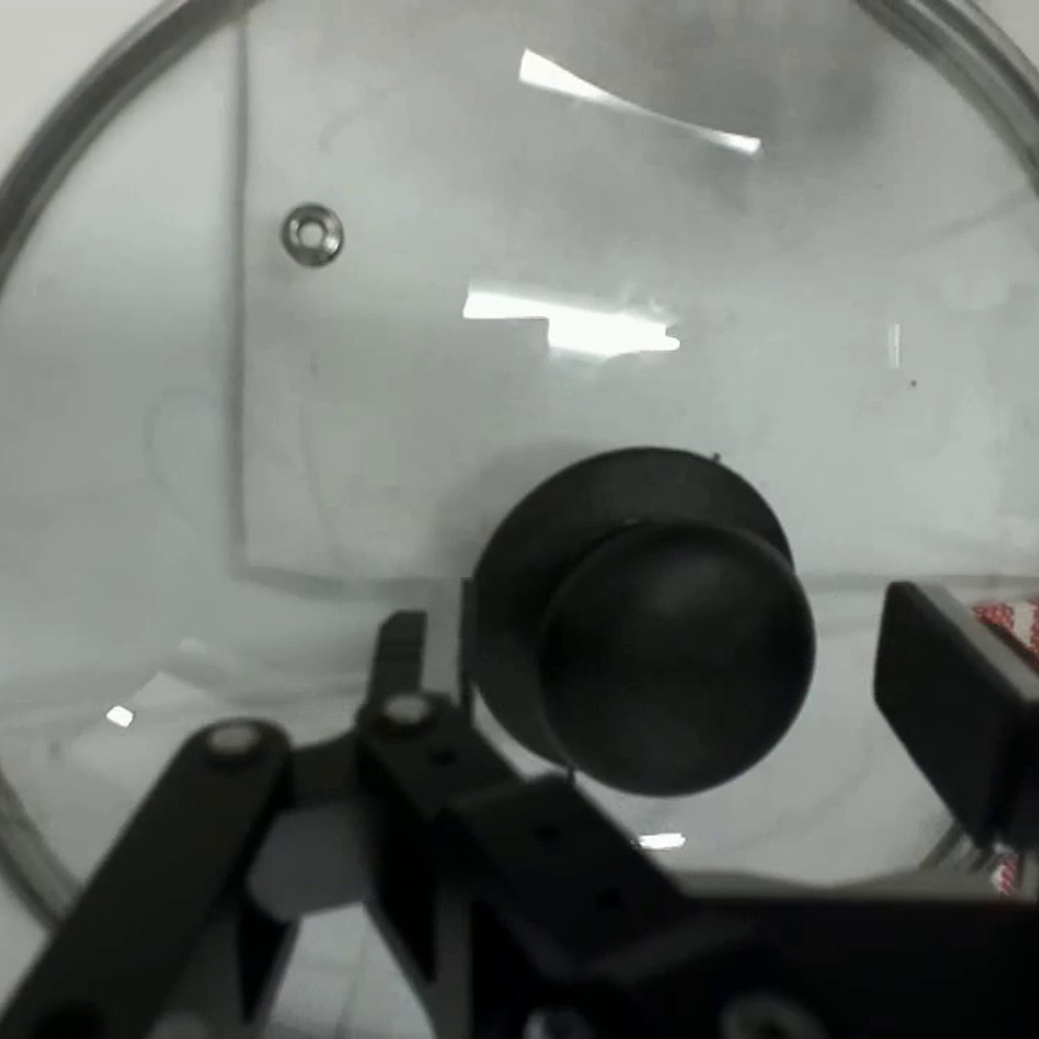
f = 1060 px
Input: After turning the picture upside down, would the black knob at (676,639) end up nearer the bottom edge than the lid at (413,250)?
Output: no
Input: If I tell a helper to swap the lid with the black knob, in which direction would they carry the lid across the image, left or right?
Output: right
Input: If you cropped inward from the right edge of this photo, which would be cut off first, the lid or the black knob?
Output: the black knob
